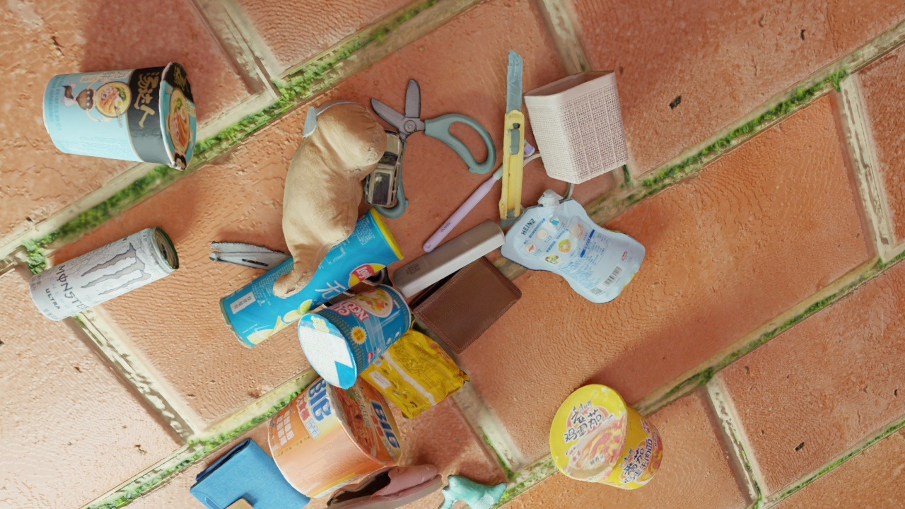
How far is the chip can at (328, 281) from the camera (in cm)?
76.6
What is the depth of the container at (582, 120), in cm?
77.6
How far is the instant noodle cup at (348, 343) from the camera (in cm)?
77.5
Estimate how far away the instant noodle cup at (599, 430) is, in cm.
93.8
